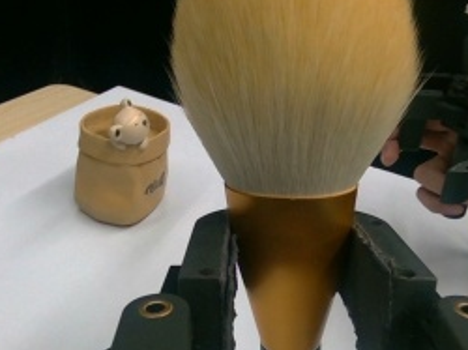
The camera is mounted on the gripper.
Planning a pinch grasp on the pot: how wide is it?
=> 7 centimeters
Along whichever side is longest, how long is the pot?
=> 10 centimeters
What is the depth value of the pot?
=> 32 centimeters
